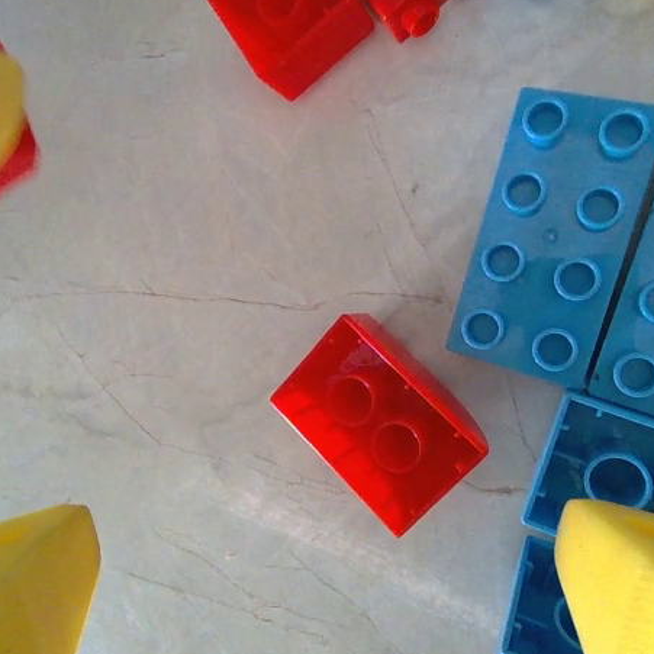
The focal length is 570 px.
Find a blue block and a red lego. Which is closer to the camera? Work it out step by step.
Blue block: pixel (579, 157), depth: about 12.4 cm
Red lego: pixel (379, 418), depth: about 14.4 cm
Depths: 12.4 < 14.4
Answer: blue block
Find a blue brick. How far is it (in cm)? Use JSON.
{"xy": [541, 635], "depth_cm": 12.4}
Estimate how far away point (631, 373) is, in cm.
12.1
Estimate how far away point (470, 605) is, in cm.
15.5
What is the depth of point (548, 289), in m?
0.126
